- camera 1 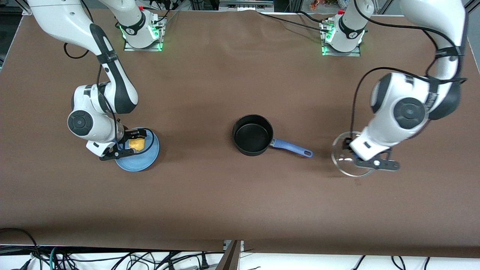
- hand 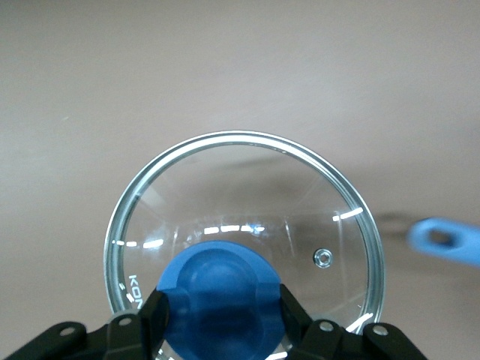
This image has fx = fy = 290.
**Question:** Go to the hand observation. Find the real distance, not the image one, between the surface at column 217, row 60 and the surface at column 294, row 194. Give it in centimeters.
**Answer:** 17.7 centimetres.

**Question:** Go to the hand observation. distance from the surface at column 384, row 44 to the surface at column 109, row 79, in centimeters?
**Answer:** 31.7 centimetres.

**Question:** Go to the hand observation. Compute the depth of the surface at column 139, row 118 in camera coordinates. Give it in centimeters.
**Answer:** 35.3 centimetres.

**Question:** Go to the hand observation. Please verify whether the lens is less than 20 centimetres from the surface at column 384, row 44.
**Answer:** No.

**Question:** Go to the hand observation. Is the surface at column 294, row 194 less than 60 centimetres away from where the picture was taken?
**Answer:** Yes.

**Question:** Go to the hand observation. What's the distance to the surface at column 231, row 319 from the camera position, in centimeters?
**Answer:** 13.1 centimetres.

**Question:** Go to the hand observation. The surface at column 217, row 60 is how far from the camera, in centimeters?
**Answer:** 33.3 centimetres.

